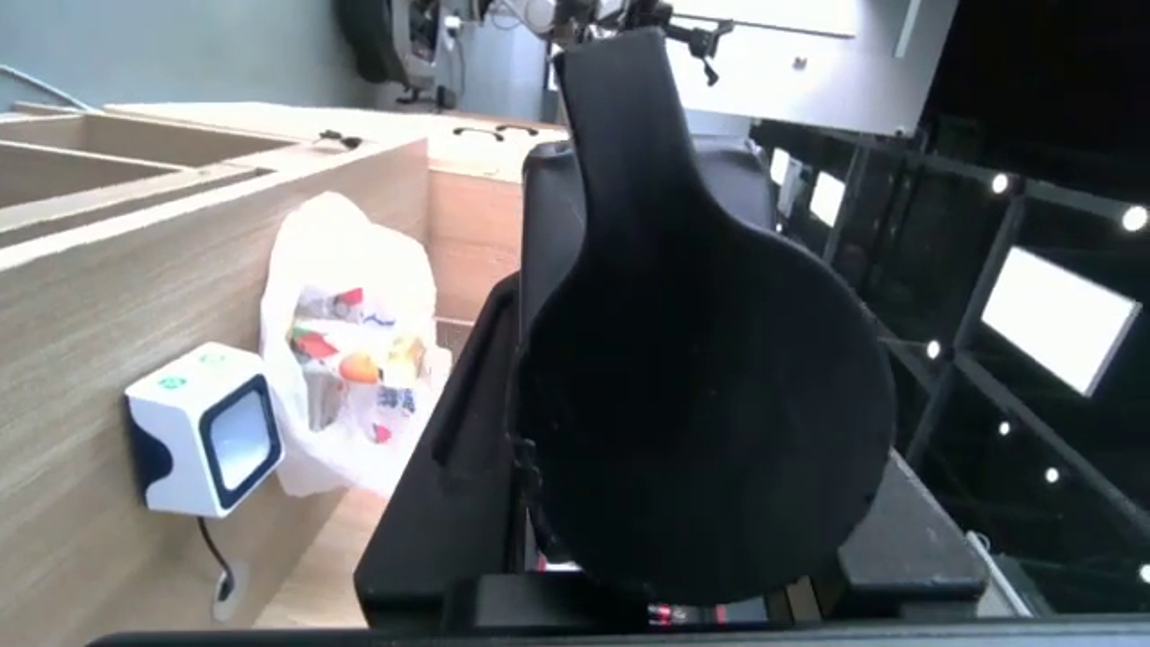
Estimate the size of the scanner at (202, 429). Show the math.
True span: about 13.4 cm
Edges: (190, 350), (217, 515)
Apparent span = sqrt((217 - 190)^2 + (515 - 350)^2) = 167 px
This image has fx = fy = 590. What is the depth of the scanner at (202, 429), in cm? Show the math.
Distance = focal length * true span / apparent span = 590 * 13.4 / 167 = 47.3 cm
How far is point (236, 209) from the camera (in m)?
0.512
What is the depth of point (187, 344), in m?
0.482
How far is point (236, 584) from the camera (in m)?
0.607
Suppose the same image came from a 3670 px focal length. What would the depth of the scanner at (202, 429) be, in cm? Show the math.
Distance = focal length * true span / apparent span = 3670 * 13.4 / 167 = 294.5 cm
